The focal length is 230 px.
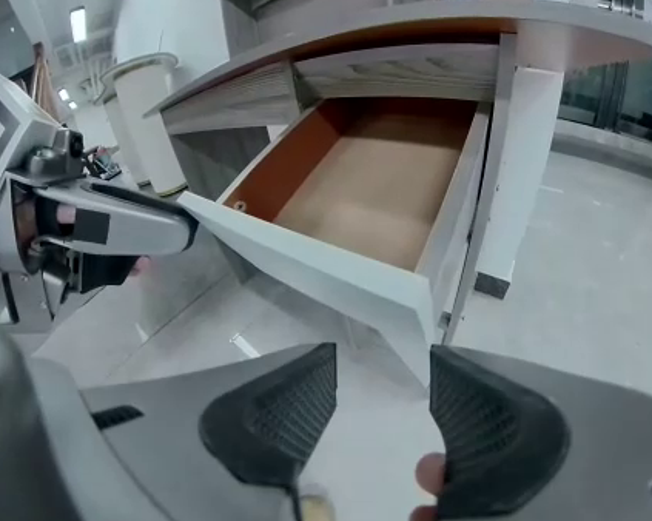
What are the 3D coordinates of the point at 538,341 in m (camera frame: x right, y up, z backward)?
(0.634, -0.276, -0.521)

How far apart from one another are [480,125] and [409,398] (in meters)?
0.65

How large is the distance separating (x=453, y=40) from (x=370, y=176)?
140 millimetres

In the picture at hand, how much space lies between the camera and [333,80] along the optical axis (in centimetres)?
19.8

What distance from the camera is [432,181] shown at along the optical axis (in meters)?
0.18

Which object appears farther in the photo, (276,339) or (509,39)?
(276,339)

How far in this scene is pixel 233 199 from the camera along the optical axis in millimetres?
203

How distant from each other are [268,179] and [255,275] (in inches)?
34.13

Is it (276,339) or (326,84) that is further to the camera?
(276,339)

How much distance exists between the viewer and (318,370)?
0.338 feet

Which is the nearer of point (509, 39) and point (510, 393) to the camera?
point (510, 393)

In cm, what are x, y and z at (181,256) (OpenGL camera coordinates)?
(-56.6, 0.5, -88.3)

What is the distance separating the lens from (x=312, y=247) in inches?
3.80

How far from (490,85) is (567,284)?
3.181ft

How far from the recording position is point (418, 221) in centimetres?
17.4

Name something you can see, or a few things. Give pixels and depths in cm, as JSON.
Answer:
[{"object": "drawer", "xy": [361, 188], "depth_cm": 21.7}]

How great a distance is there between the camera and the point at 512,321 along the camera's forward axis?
0.60 metres

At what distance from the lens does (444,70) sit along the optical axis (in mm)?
126
